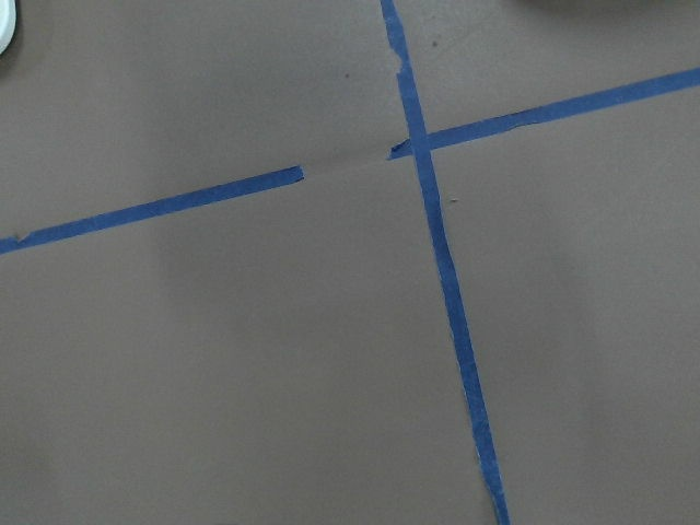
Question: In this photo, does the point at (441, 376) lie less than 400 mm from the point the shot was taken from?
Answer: Yes

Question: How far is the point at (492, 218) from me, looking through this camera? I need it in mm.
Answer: 291 mm.

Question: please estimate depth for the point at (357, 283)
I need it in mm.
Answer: 299 mm from the camera.

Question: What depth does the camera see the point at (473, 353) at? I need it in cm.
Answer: 28.7 cm.

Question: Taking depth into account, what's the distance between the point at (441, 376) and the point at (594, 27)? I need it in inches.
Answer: They're about 8.6 in apart.

